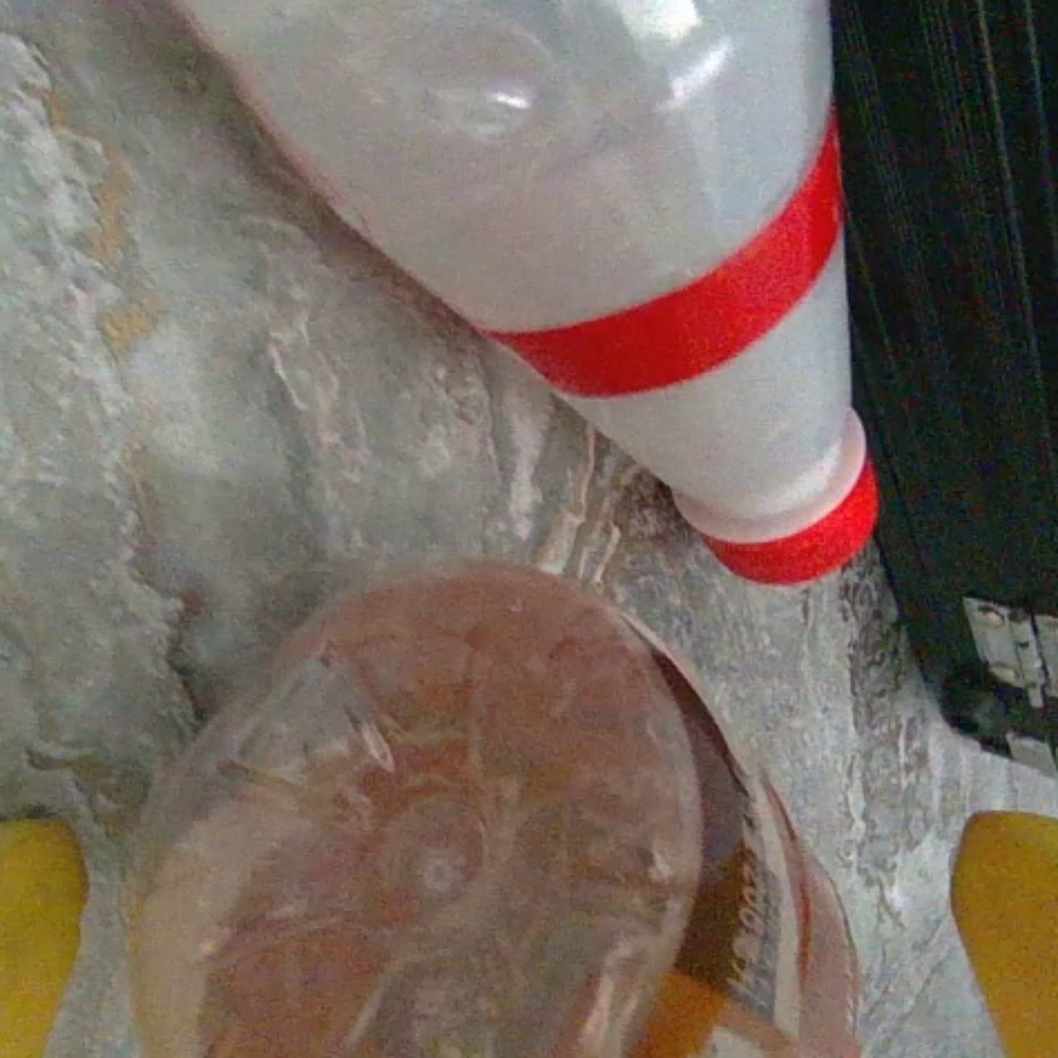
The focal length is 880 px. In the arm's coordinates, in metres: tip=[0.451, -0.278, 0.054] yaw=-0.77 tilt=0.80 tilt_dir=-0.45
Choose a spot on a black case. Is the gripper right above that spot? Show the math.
Black case: pixel (1025, 135)
Spot straight below the gripper: (509, 866)
Offset right in the picture ≈ 0.073 m
Offset up in the picture ≈ 0.079 m
Picture right, in the arm's axes = (cos(yaw), sin(yaw)) = (cos(-0.77), sin(-0.77)) = (0.718, -0.696)
Picture up, in the arm's axes = (-sin(yaw), cos(yaw)) = (0.696, 0.718)
Move = offset right · picture right + offset up · picture up = 0.073 · (0.718, -0.696) + 0.079 · (0.696, 0.718) = (0.107, 0.006) m
New position = tip + move = (0.451, -0.278) + (0.107, 0.006) = (0.558, -0.272) m
Distance to move = √(0.107² + 0.006²) = 0.107 m
Lined up (within 0.02 m)? 0.107 ≥ 0.02, so no
